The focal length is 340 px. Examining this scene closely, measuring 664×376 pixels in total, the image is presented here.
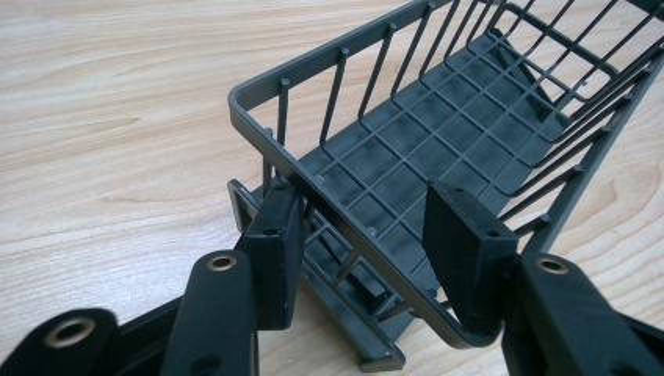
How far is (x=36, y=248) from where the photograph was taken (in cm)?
17.1

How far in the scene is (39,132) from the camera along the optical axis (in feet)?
0.686

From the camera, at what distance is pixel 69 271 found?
16.7 cm

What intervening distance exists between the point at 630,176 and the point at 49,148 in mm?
391

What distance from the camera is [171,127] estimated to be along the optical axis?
22.3 centimetres

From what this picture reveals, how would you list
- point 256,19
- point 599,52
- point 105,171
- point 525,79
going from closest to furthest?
1. point 105,171
2. point 525,79
3. point 256,19
4. point 599,52

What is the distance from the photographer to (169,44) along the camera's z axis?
26.7 cm

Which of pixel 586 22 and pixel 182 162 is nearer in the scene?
pixel 182 162

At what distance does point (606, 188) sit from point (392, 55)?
0.624 feet

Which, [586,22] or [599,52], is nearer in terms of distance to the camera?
[599,52]

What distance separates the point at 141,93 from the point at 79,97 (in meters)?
0.039

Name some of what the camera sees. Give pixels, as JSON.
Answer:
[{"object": "grey wire rack", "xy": [439, 149]}]

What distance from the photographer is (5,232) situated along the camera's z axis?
0.569 ft

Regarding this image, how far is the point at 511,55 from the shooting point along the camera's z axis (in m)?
0.254

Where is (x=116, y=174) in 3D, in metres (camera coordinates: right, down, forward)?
(-0.127, -0.008, 0.199)

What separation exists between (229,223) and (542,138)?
0.209m

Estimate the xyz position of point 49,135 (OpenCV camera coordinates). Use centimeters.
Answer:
(-17.5, -3.3, 20.8)

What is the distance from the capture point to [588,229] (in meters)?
0.218
